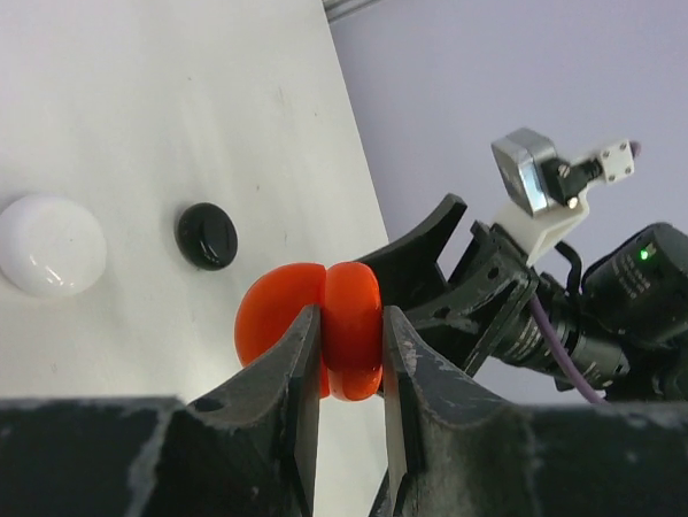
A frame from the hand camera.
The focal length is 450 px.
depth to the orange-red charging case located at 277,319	16 centimeters
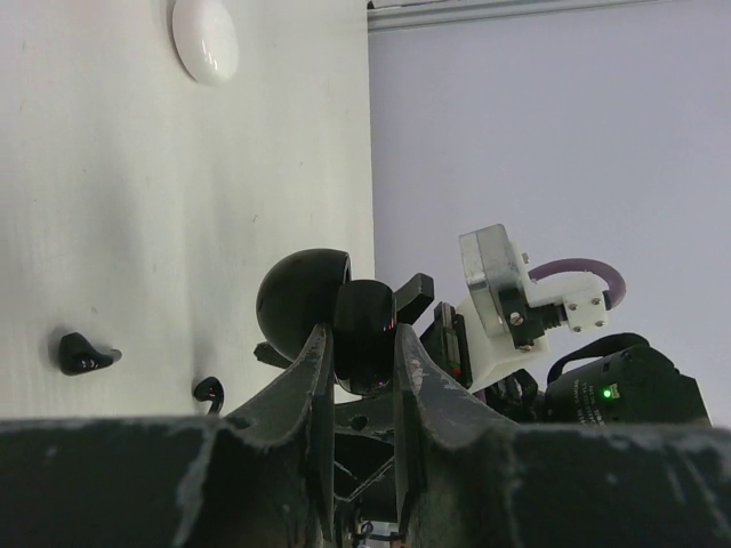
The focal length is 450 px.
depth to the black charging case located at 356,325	13 centimeters
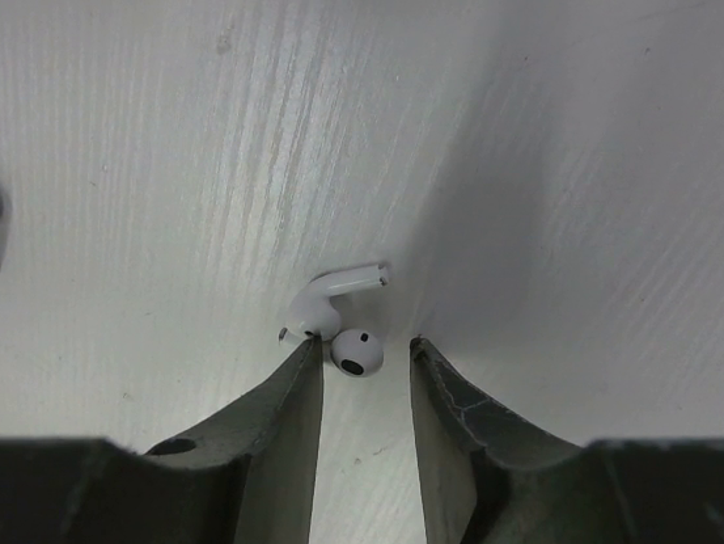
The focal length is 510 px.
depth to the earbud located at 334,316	15 centimeters
